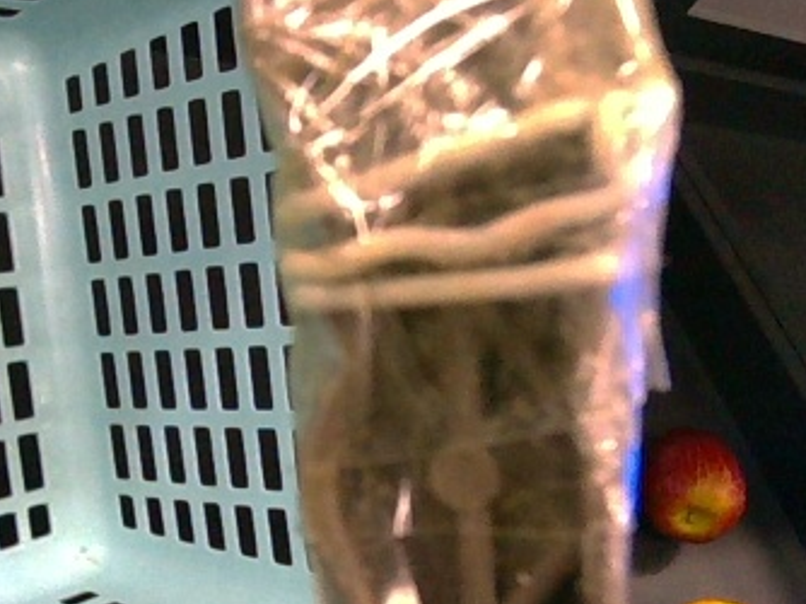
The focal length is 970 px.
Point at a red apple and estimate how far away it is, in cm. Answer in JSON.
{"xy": [696, 486], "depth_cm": 73.4}
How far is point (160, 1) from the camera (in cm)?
29.5
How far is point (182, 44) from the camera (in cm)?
29.7
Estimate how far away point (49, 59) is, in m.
0.344
